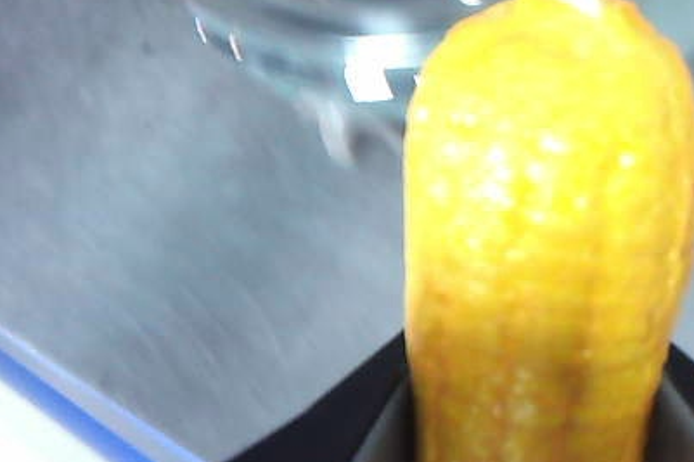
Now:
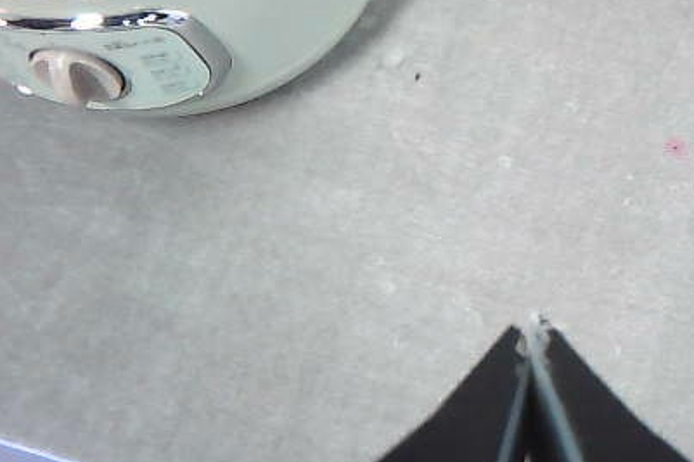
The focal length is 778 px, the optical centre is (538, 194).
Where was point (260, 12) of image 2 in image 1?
hidden
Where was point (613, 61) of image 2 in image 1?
out of view
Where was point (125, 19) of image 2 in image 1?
hidden
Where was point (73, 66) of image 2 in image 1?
[352, 121]
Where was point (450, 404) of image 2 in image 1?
on the gripper
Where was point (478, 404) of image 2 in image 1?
on the gripper
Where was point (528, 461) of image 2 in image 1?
on the gripper
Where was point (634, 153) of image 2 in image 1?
out of view
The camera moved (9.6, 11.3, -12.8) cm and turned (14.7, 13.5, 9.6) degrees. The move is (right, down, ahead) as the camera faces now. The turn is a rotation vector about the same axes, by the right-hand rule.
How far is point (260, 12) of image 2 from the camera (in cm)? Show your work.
Same point in image 1: hidden, so can't triangulate
Estimated depth ≈ 38.1 cm
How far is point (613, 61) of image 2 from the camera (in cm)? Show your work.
Same point in image 1: out of view, so can't triangulate
Estimated depth ≈ 47.4 cm
